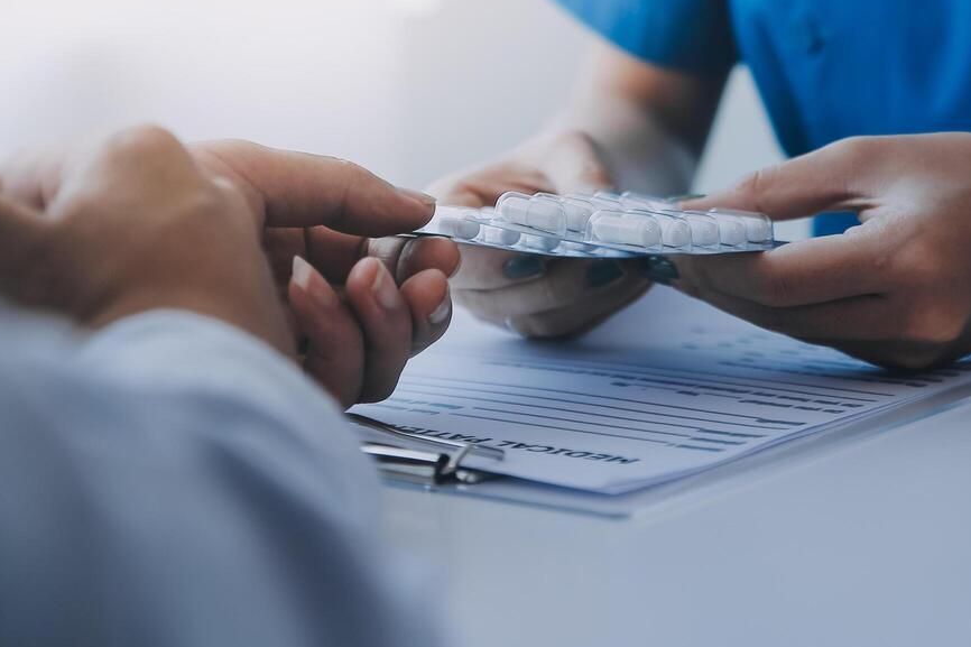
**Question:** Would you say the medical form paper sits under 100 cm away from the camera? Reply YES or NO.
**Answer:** YES.

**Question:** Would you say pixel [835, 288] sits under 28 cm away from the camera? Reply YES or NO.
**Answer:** NO.

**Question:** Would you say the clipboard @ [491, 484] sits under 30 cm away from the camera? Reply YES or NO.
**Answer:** NO.

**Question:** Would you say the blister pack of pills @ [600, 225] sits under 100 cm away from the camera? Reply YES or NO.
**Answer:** YES.

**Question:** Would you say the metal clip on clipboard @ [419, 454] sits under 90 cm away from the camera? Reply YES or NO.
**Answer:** YES.

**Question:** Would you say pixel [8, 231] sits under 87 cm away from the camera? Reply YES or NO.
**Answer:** YES.

